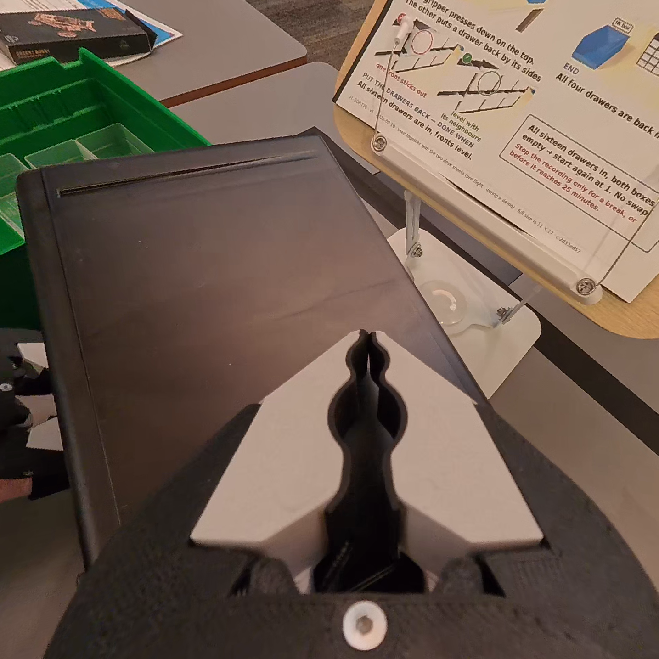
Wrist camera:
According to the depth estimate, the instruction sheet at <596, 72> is 0.252 metres from the camera.
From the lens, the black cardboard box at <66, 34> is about 0.606 metres away.
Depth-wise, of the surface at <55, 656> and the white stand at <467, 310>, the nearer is the surface at <55, 656>.
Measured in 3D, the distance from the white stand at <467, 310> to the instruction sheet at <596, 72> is 0.240 metres.
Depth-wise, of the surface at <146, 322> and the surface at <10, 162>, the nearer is the surface at <146, 322>.
